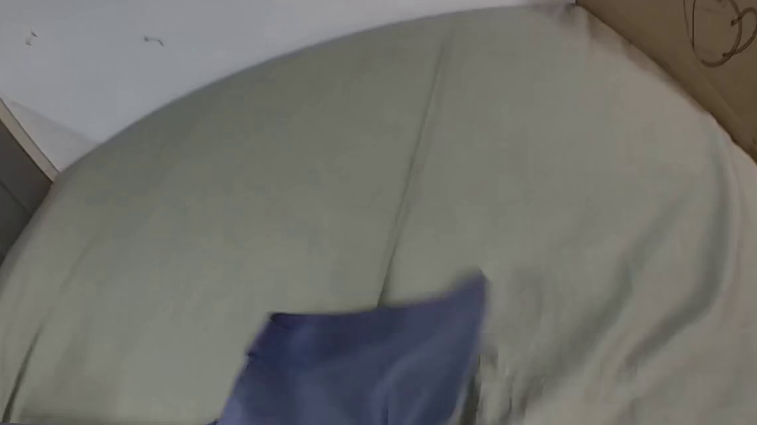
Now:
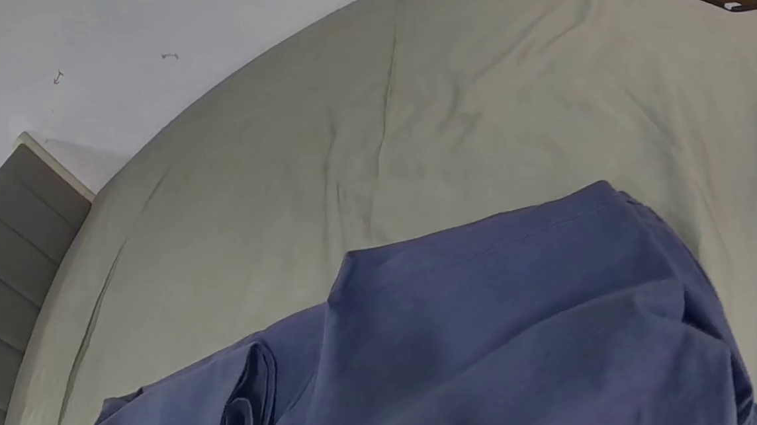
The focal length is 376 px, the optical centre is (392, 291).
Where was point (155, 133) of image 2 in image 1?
[128, 123]
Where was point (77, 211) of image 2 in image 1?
[36, 188]
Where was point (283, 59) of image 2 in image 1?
[273, 96]
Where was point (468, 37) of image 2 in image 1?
[526, 234]
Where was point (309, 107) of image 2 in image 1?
[257, 263]
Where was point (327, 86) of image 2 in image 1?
[294, 222]
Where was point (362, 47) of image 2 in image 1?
[365, 146]
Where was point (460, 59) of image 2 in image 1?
[498, 304]
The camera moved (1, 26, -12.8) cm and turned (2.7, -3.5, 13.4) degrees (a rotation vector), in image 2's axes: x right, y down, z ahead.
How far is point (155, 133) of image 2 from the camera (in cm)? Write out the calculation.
In image 1: (128, 123)
Lens distortion: too large to triangulate
Depth by eye ≈ 97.5 cm
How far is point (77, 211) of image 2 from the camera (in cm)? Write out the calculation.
In image 1: (36, 188)
Lens distortion: too large to triangulate
Depth by eye ≈ 95.5 cm
